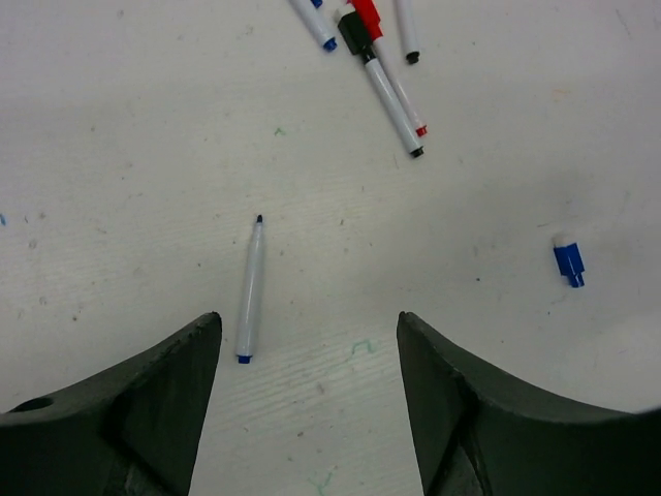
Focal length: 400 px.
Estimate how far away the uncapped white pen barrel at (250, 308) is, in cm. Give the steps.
True size: about 8.7 cm
Opposite edges: (242, 363), (263, 219)
Size in the image = sqrt((263 - 242)^2 + (363 - 219)^2) = 146 px
Depth = focal length * true size / size in the image = 400 * 8.7 / 146 = 23.8 cm
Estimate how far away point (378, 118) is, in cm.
27.4
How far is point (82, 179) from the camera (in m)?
0.223
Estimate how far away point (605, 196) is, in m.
0.324
